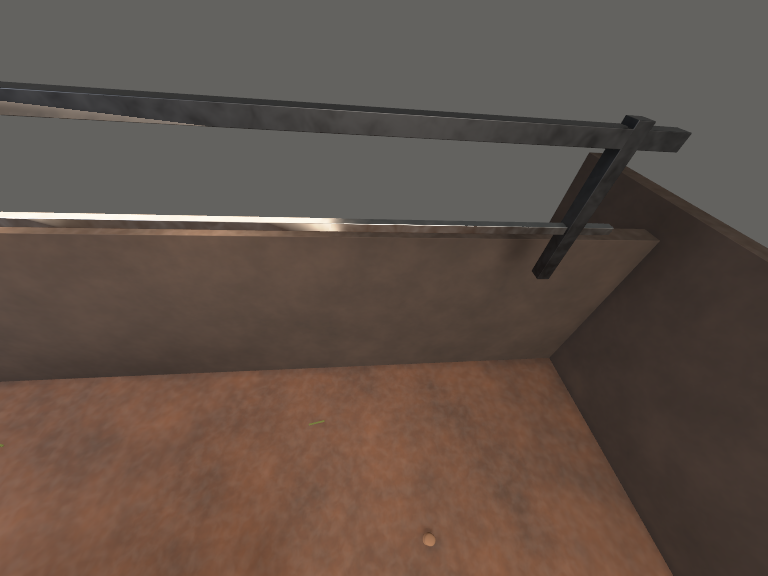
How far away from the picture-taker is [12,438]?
144.1 cm

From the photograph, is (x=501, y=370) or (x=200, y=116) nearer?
(x=200, y=116)

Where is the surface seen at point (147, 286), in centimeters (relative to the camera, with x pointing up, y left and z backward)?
(0.7, 104.0, -122.2)

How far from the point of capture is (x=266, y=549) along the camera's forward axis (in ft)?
4.02

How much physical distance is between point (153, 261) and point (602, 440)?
8.115ft

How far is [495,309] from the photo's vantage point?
5.151 feet

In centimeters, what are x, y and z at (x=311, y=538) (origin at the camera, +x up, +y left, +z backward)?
(-113.7, 32.9, -126.2)

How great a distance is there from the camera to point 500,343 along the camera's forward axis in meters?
1.84

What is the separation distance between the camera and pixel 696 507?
117.9 centimetres

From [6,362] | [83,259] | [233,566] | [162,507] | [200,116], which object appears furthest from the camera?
[6,362]

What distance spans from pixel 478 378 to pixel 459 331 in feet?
1.44

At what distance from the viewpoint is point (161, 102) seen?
0.58 meters

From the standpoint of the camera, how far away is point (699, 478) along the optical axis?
1.17 m

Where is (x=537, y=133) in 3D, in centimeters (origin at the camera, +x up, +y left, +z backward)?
(38.7, -38.5, -69.6)

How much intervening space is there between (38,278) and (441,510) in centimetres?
205.7

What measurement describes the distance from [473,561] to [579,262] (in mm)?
1469

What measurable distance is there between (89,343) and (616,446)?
2.89 meters

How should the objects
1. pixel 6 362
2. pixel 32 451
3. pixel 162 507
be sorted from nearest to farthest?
pixel 162 507 < pixel 32 451 < pixel 6 362

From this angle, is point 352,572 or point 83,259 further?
point 352,572

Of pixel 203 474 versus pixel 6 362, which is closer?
pixel 203 474

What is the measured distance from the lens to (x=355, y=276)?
1.29 meters

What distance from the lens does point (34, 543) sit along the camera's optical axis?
1183mm

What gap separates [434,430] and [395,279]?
3.141ft
